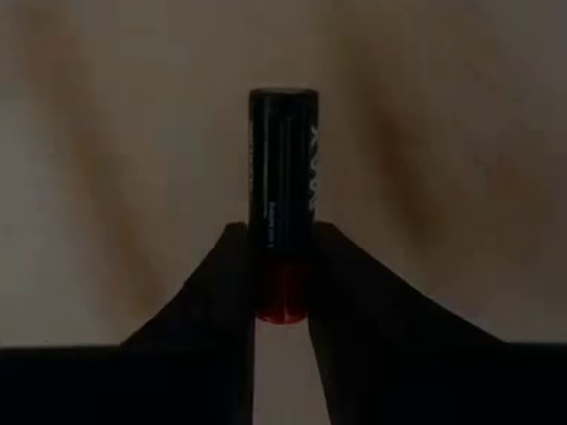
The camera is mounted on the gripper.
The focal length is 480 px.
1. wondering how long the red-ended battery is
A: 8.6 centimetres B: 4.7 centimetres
B: 4.7 centimetres
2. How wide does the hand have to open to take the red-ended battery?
1.3 centimetres.
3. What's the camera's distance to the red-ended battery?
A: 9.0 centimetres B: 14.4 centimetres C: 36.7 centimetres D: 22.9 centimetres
A: 9.0 centimetres
